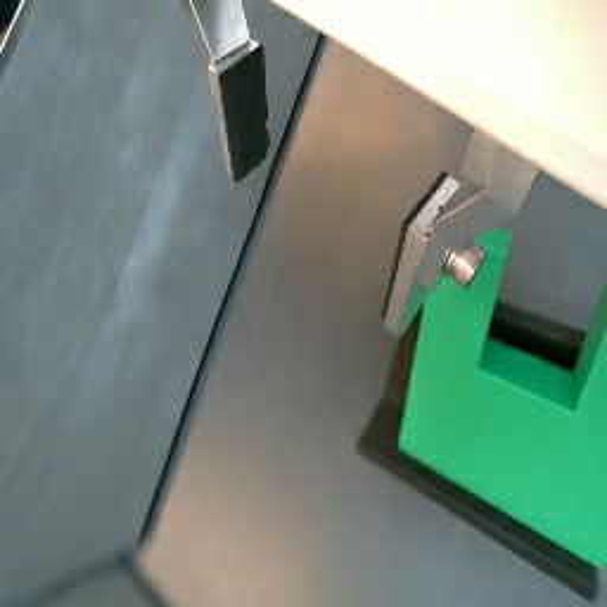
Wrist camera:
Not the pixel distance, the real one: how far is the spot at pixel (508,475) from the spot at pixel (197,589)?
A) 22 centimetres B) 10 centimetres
A
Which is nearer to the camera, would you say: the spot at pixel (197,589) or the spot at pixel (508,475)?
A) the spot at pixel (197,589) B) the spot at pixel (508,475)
B
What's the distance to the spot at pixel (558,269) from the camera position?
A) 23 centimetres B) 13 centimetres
A
